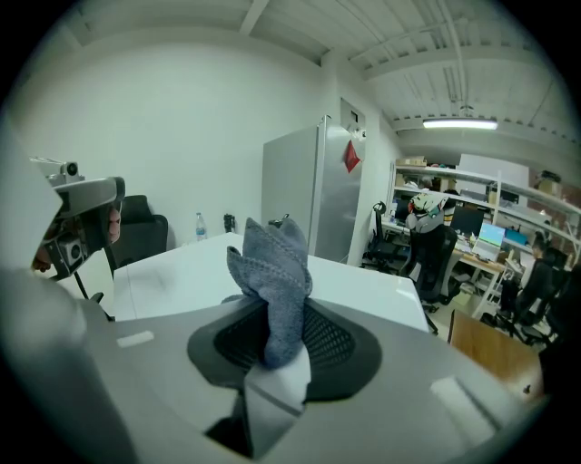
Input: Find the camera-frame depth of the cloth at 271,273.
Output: ~92 millimeters
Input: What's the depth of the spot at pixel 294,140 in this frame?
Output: ~691 millimeters
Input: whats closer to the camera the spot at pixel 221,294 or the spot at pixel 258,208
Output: The spot at pixel 221,294
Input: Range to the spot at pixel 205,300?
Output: ~143 millimeters
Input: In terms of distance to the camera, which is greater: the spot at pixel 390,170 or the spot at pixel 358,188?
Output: The spot at pixel 390,170
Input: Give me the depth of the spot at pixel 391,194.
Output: ~2339 millimeters
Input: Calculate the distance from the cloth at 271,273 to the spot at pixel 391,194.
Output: ~3141 millimeters
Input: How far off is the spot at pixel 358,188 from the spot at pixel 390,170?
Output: ~2241 millimeters
